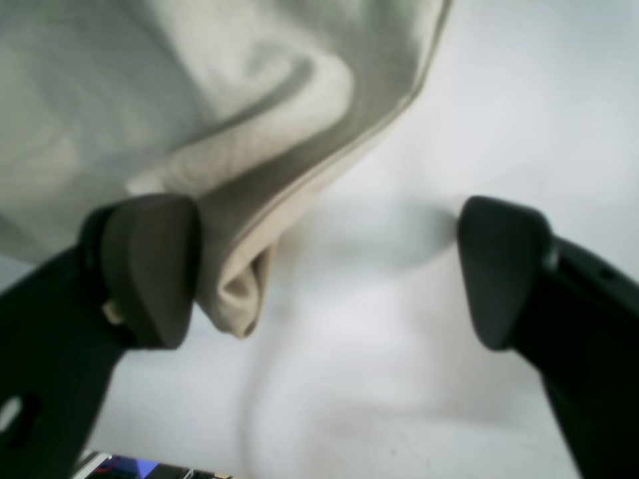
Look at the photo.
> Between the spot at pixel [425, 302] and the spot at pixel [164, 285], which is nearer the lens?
the spot at pixel [164, 285]
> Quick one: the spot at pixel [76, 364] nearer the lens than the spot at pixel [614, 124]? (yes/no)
yes
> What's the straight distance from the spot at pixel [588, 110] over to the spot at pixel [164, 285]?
roughly 12.1 cm
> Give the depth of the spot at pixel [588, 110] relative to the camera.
roughly 10.2 cm
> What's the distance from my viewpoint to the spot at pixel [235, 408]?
roughly 16.8 cm
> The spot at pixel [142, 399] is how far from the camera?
roughly 18.6 cm
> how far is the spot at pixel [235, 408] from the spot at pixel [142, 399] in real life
roughly 5.4 cm
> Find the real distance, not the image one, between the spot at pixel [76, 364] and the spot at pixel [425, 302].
roughly 10.3 cm
